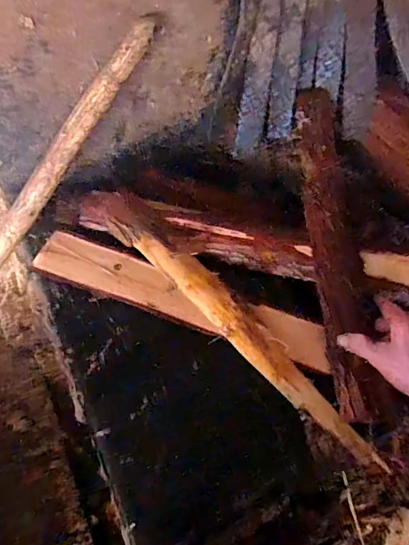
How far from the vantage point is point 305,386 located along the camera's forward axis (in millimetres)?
511

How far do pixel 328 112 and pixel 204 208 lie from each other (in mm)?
261

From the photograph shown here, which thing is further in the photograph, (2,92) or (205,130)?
(205,130)

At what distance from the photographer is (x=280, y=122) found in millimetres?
691

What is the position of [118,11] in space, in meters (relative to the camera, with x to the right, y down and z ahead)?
(-0.102, -0.311, 0.498)

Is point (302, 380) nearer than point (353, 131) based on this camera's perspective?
Yes

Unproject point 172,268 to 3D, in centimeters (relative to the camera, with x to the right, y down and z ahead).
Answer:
(-4.4, -0.5, 57.4)

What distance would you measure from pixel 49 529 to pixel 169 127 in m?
1.13

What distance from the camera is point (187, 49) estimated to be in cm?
57.9

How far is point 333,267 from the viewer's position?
57.8 cm

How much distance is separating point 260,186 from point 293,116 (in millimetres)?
127

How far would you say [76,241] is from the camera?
1.996 ft

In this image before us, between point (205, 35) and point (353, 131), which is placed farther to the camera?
point (353, 131)

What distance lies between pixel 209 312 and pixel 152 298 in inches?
3.13

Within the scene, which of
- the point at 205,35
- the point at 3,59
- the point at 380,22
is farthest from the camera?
the point at 380,22

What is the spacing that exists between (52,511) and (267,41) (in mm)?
1263

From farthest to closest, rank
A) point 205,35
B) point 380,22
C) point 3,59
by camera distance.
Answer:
1. point 380,22
2. point 205,35
3. point 3,59

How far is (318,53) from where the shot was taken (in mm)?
657

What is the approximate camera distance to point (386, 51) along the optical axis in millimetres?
667

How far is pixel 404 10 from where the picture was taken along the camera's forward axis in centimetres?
65.7

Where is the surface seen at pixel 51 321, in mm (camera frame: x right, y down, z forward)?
(-207, 66, 566)

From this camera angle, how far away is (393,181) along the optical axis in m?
0.66

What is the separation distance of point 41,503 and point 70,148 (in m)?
1.06
